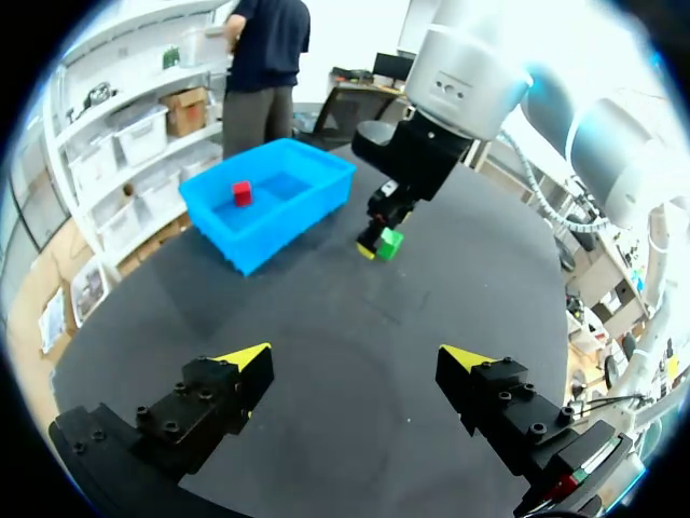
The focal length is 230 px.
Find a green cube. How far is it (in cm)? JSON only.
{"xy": [391, 237], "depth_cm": 31.0}
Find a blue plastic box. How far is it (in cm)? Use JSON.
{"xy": [300, 182], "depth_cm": 39.8}
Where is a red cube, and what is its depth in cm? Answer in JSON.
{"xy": [243, 188], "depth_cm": 31.4}
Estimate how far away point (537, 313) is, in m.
0.317
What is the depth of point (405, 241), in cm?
35.6
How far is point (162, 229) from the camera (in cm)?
103.6
